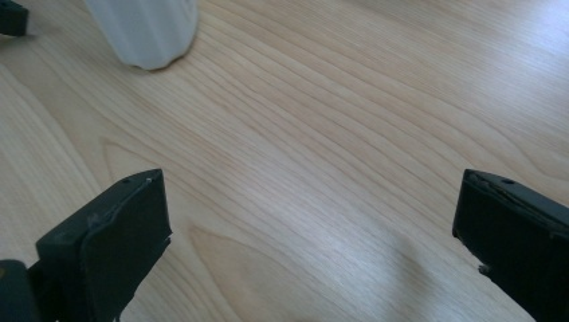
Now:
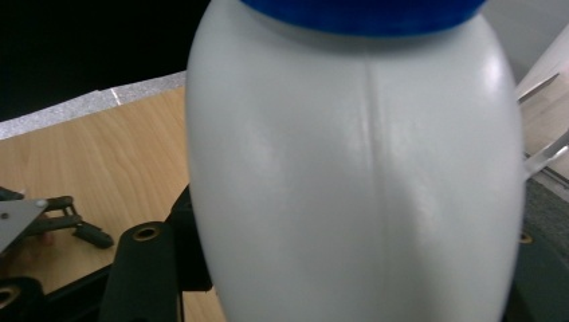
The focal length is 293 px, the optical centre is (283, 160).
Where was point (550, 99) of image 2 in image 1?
out of view
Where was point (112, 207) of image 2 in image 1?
out of view
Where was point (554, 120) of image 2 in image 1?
out of view
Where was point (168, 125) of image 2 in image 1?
out of view
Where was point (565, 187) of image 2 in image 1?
out of view
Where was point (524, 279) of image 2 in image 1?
out of view
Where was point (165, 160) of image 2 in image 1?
out of view
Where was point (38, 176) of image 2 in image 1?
out of view
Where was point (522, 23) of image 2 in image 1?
out of view
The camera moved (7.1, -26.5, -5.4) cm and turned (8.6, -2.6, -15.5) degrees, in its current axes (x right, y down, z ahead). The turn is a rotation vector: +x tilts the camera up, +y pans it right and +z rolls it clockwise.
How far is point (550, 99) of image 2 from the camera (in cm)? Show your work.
In image 1: out of view, so can't triangulate
Depth ≈ 162.3 cm
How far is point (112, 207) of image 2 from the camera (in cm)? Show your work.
In image 1: out of view, so can't triangulate
Depth ≈ 37.1 cm
